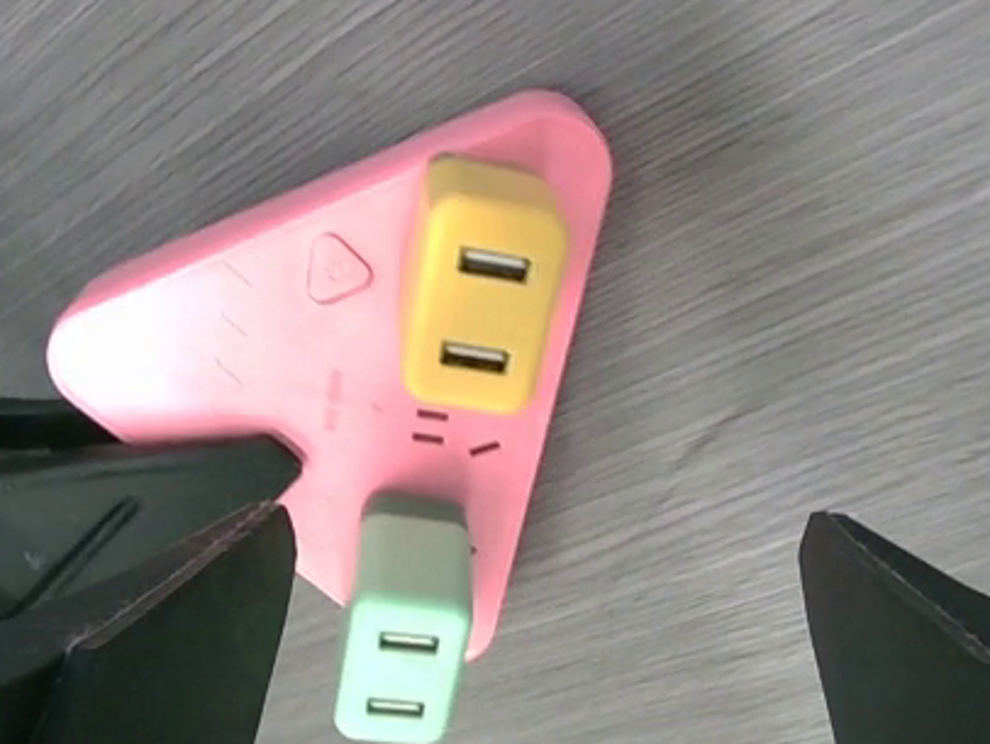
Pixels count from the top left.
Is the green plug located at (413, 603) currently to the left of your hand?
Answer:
Yes
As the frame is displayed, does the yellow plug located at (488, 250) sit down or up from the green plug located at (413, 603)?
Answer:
up
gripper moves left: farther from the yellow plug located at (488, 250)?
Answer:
No
